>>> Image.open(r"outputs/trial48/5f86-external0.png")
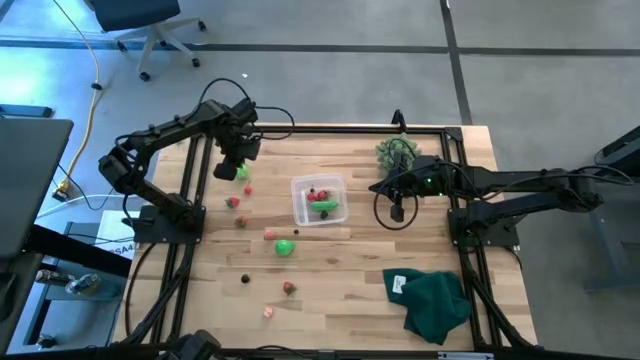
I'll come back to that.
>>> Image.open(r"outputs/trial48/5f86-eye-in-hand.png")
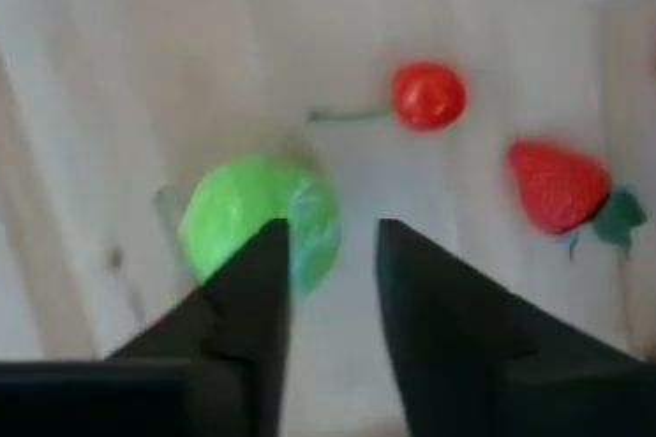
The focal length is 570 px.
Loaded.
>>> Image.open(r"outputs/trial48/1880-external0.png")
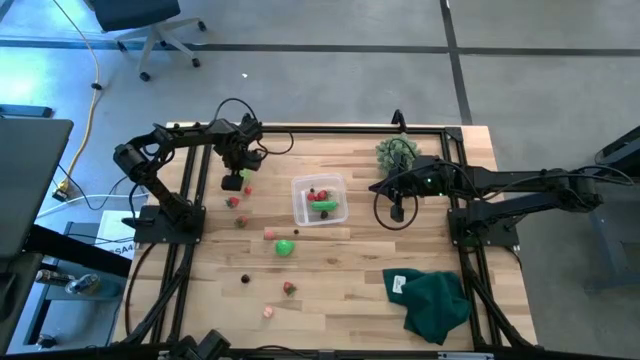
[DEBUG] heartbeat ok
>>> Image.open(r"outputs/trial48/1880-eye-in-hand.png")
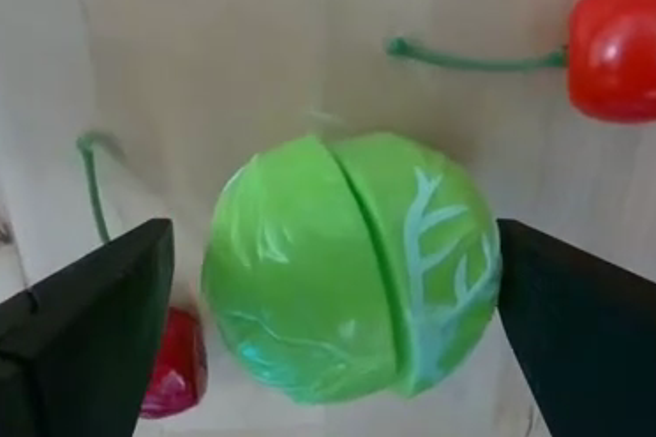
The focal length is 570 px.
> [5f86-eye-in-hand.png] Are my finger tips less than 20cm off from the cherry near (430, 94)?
Yes.
